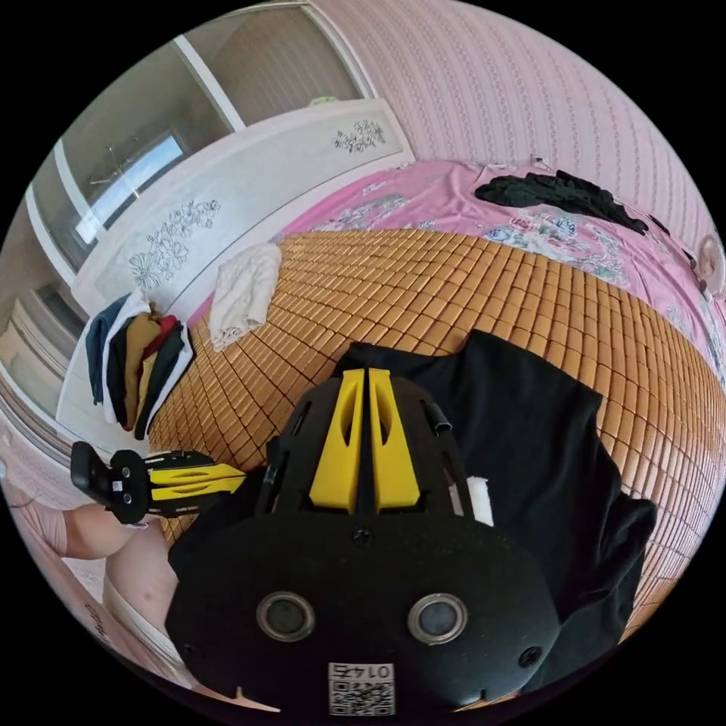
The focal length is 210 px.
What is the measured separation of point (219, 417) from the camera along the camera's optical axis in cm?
27.8

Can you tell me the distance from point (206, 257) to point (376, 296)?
0.674m

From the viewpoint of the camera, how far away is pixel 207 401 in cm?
31.3

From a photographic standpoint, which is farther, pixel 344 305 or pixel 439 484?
pixel 344 305

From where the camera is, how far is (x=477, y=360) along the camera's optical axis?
0.180 m

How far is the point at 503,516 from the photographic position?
0.393 feet

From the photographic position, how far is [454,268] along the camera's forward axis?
27.5cm

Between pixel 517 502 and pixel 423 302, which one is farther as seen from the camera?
pixel 423 302

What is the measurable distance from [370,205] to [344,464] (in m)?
0.755

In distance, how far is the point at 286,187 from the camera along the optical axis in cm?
59.7

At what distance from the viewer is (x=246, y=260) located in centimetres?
41.4

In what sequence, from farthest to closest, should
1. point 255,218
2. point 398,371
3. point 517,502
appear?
point 255,218, point 398,371, point 517,502

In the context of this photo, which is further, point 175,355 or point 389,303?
point 175,355

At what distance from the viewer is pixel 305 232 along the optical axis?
584mm

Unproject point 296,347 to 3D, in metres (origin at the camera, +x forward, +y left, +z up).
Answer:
(0.296, 0.097, 0.036)

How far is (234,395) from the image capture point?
0.960 feet

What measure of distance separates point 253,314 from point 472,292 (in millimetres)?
354

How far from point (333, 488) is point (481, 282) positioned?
29.5cm

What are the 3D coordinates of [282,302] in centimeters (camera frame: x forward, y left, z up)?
(38.1, 15.8, 13.4)

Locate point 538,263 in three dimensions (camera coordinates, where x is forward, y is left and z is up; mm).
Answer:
(231, -263, 164)

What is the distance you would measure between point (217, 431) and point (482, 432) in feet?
1.105

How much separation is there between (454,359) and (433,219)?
1.226ft

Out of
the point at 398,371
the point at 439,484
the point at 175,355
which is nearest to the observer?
the point at 439,484
